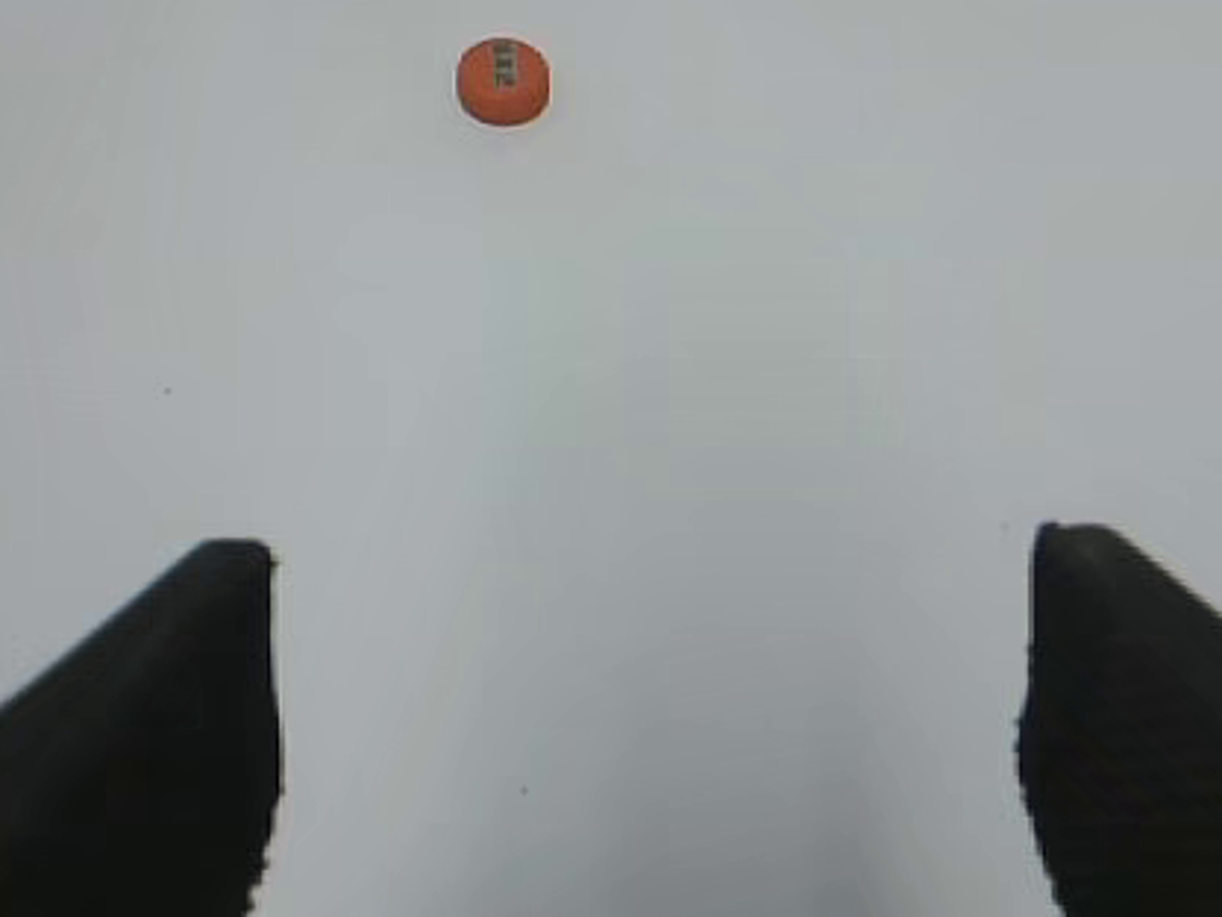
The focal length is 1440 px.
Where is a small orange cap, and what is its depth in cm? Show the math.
Location: (503, 77)
Endpoints: (459, 82), (547, 82)
Apparent size = 547 - 459 = 88 px
Physical size ≈ 2.7 cm
Depth = focal length * physical size / apparent size = 1440 * 2.7 / 88 = 44.2 cm
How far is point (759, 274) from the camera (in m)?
0.426
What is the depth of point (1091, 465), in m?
0.397
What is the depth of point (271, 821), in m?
0.117
